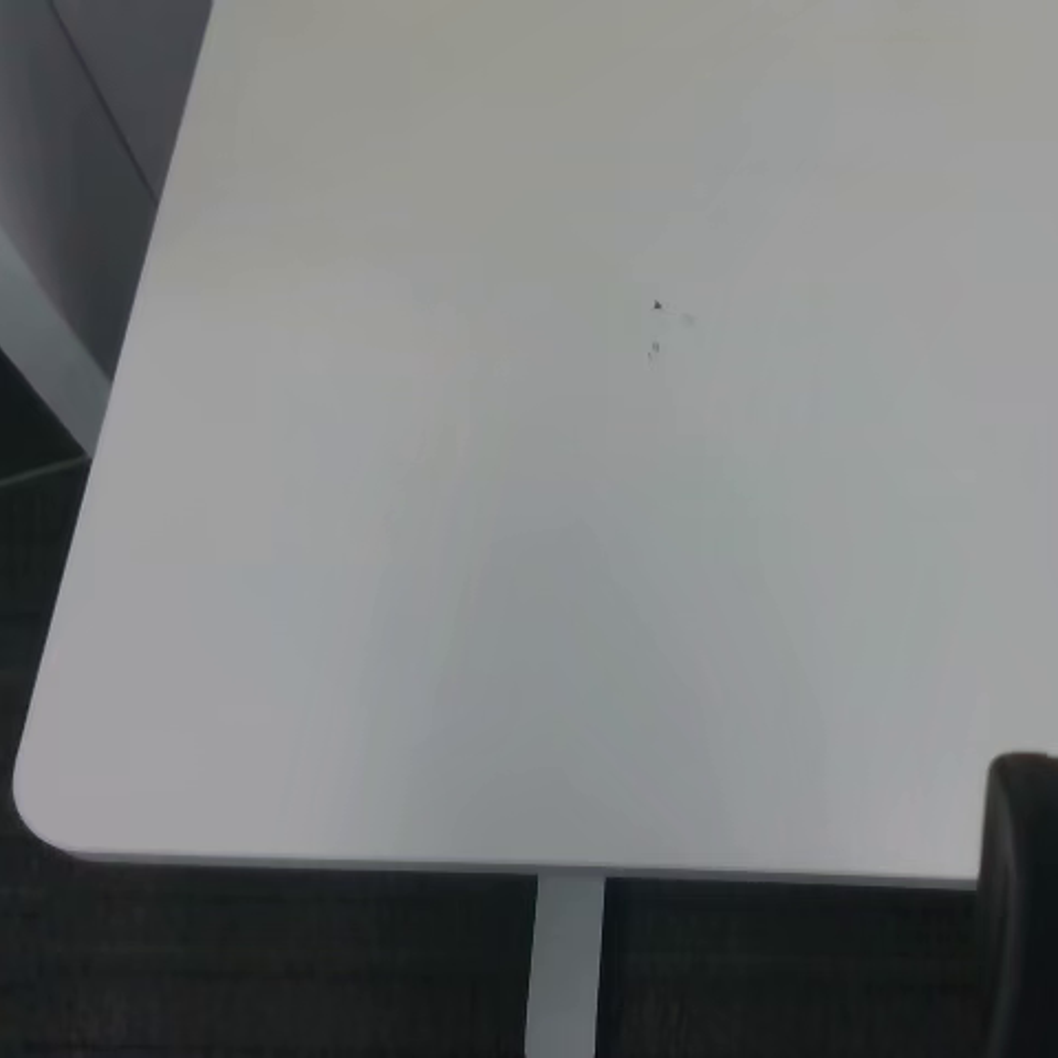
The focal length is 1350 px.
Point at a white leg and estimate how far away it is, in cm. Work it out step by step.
Position in the image: (565, 979)
Edge pixels: (532, 964), (597, 968)
Apparent size = √((597 − 532)² + (968 − 964)²) = 65 px
Actual size ≈ 5.9 cm
Distance from the camera = focal length × actual size ÷ apparent size = 1350 × 5.9 ÷ 65 = 122.5 cm
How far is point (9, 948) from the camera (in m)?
1.236
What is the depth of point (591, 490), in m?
0.535
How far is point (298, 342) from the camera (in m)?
0.569
